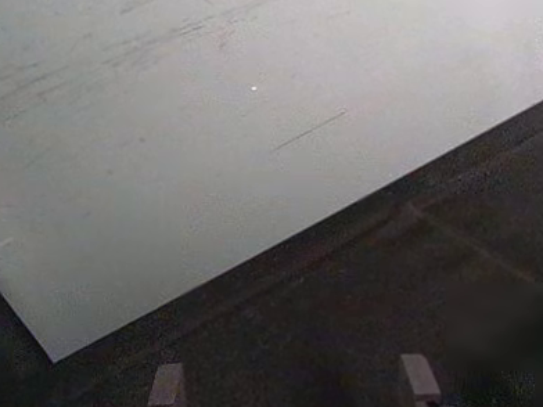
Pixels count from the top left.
Nearer to camera: the point at [114, 288], or the point at [187, 0]?
the point at [187, 0]
From where this photo was taken, how far away is the point at [150, 290]? In cm, please.
74.8 centimetres
Give me the depth of the point at [337, 184]. In cm, please.
79.0 centimetres
How far off is the point at [337, 184] from the point at [114, 288]? In cm, please.
33.8 centimetres
Depth reading at the point at [280, 79]? In cm, please.
70.3 centimetres
In this picture, how far from the camera is the point at [58, 83]? In cm, please.
61.8 centimetres
